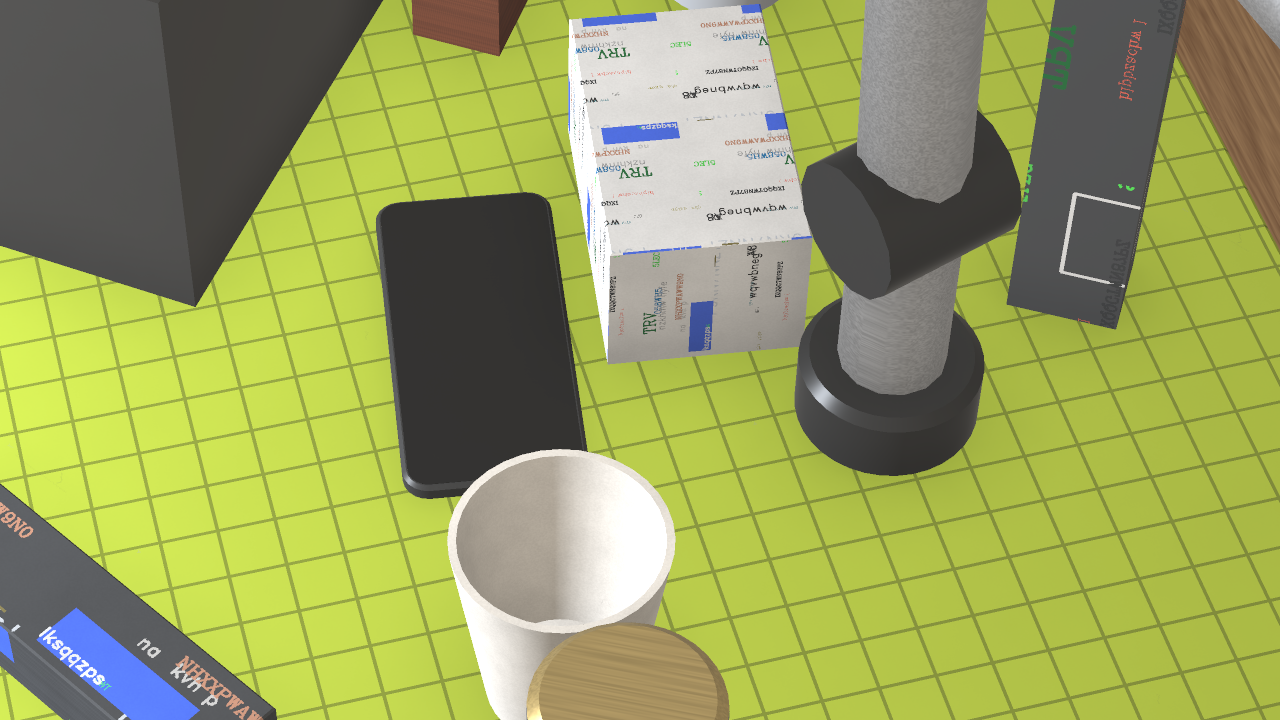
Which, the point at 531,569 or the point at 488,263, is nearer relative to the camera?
the point at 531,569

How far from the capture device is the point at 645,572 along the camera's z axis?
122.7 centimetres

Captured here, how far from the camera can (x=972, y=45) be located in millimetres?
1174

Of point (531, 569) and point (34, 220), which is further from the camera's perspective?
point (34, 220)

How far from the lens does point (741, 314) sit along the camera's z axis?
1.344m

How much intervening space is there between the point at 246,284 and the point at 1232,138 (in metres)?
1.122

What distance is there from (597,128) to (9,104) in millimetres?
227

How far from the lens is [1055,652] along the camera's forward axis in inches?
50.18

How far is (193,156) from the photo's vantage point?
132.0cm

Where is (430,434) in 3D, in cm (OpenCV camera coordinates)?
(-8.1, 2.9, 132.3)

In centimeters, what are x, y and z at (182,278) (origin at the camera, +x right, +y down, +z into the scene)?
(-18.1, -3.2, 136.1)

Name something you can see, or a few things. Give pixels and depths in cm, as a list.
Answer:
- box (687,184): 132.9 cm

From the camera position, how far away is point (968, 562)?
4.265ft

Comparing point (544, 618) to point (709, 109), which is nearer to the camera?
point (544, 618)

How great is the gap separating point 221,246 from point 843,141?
264 millimetres

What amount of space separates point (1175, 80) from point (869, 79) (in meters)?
0.309

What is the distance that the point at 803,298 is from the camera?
1.341 metres

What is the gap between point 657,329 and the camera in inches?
52.91
